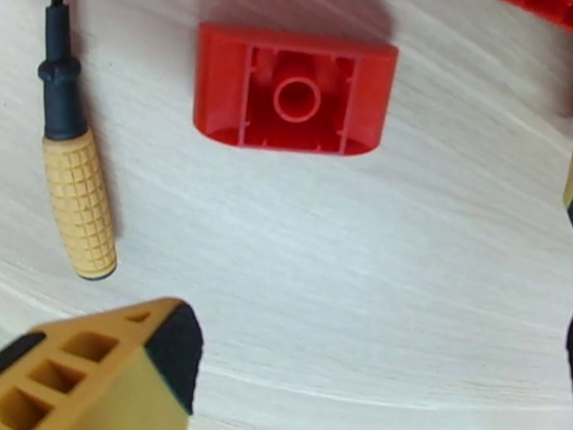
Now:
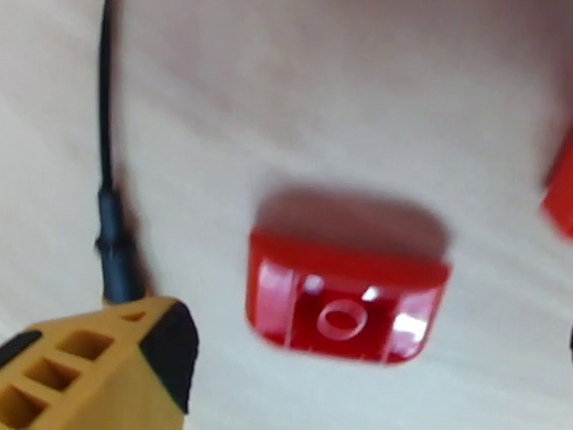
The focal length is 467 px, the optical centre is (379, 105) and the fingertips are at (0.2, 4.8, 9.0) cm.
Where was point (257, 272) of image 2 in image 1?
[207, 60]
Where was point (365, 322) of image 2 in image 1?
[320, 101]
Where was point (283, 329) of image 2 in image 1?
[237, 119]
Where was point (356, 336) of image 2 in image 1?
[314, 117]
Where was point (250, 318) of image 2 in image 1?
[200, 120]
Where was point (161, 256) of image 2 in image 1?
[105, 78]
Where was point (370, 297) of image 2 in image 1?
[325, 69]
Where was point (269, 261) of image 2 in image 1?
[220, 42]
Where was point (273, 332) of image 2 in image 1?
[226, 126]
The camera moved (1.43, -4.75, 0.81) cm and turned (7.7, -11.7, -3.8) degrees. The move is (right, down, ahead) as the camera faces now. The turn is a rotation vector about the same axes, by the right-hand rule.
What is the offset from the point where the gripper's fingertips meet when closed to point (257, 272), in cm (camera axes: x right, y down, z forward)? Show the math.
Same point in image 1: (207, 60)
Lens distortion: too large to triangulate
Depth by eye ≈ 12.4 cm
Right of the camera ≈ -3.5 cm
Down from the camera ≈ 4.8 cm
Offset = (right, down, depth) - fingertips = (-3.5, 4.8, 12.4) - (0.2, 4.8, 9.0) = (-3.7, 0.0, 3.4) cm
Is that point where the fingertips would close? no
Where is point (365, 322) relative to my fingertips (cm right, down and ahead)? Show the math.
Same point in image 1: (320, 101)
Lens distortion: too large to triangulate
Depth by eye ≈ 12.8 cm
Right of the camera ≈ -0.4 cm
Down from the camera ≈ 6.5 cm
Offset = (right, down, depth) - fingertips = (-0.4, 6.5, 12.8) - (0.2, 4.8, 9.0) = (-0.6, 1.7, 3.8) cm
Is that point where the fingertips would close? no
